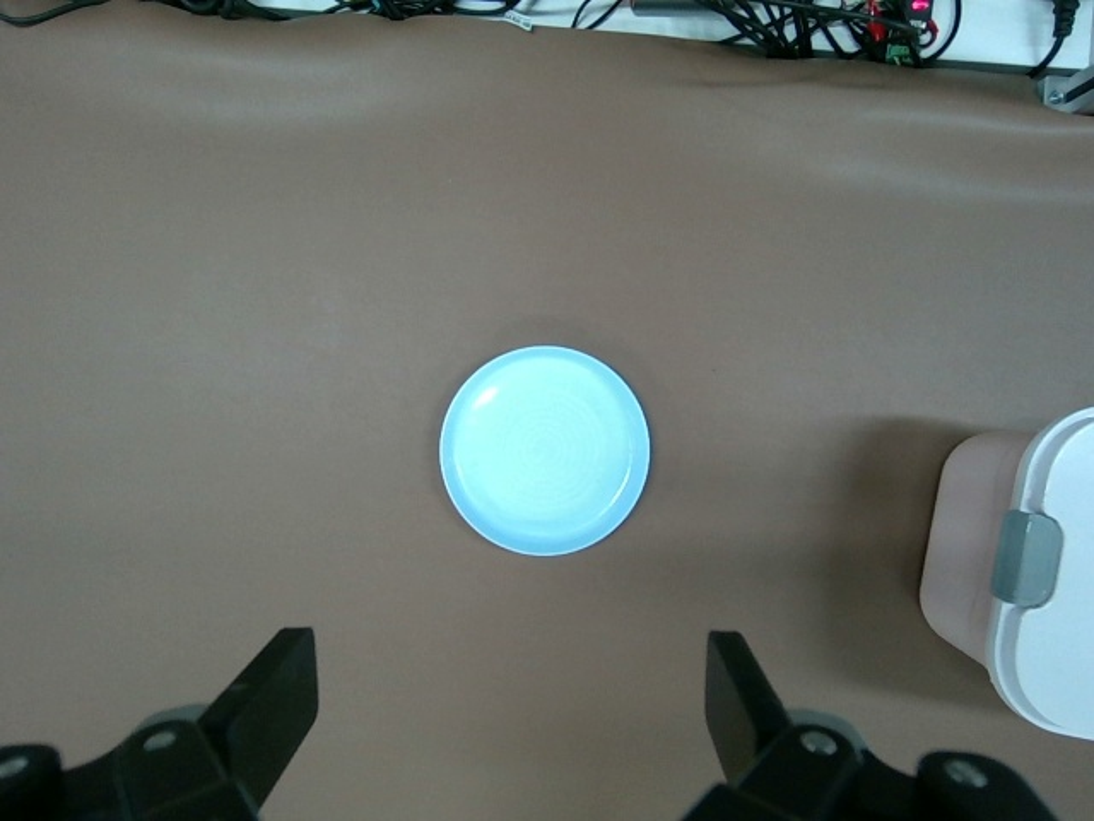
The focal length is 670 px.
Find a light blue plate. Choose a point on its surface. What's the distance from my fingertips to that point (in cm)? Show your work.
Where the fingertips would meet: at (510, 668), depth ≈ 16.4 cm
Light blue plate: at (542, 450), depth ≈ 60.1 cm
Forward = object depth − fingertip depth = 60.1 − 16.4 = 43.7 cm
Right of the fingertips ≈ 0.1 cm
Down from the fingertips ≈ -3.3 cm
Distance = √(forward² + right² + down²) = √(43.7² + 0.1² + (-3.3)²) = 43.8 cm
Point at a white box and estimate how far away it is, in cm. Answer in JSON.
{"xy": [1026, 580], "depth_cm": 45.6}
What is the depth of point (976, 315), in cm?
61.7
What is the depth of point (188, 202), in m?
0.595
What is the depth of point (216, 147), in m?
0.595
